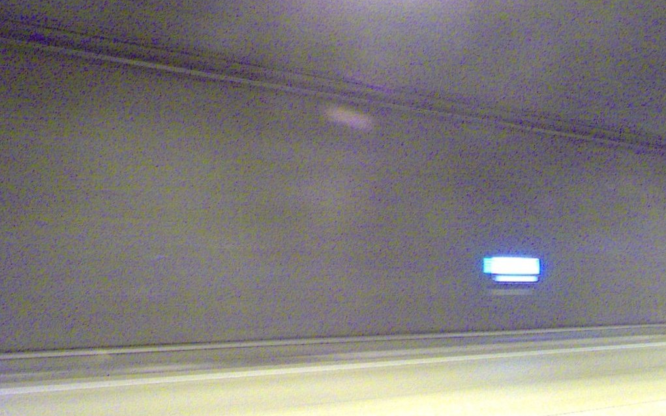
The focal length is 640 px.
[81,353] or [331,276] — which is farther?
[331,276]

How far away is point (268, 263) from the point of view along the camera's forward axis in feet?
34.6

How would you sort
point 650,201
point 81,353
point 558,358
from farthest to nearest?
point 650,201 > point 558,358 > point 81,353

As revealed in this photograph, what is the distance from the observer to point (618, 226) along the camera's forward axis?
48.3ft

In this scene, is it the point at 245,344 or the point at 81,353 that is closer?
the point at 81,353

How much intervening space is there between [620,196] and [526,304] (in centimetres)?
379

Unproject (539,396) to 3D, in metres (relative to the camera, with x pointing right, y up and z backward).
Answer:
(2.32, -2.03, -6.99)

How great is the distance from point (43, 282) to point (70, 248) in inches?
22.6

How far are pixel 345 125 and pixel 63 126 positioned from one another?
4.58 m

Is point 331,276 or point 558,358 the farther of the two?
point 331,276

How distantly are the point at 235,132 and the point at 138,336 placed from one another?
3.40 meters

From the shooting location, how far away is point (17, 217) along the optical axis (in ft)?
29.2

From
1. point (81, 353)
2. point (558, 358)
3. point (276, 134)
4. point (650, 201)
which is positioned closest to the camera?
point (81, 353)

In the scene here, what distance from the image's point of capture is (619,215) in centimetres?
1477

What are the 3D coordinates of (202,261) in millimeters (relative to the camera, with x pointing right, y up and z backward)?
(-2019, -819, -10054)

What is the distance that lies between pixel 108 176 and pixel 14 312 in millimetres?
2202

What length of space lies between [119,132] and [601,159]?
34.5ft

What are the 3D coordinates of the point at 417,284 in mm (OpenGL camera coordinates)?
(1583, -1389, -11917)

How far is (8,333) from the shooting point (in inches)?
343

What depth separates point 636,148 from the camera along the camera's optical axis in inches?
601

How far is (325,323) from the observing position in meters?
10.9

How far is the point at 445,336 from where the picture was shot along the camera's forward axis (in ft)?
38.0

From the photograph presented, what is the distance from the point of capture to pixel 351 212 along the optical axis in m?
11.4
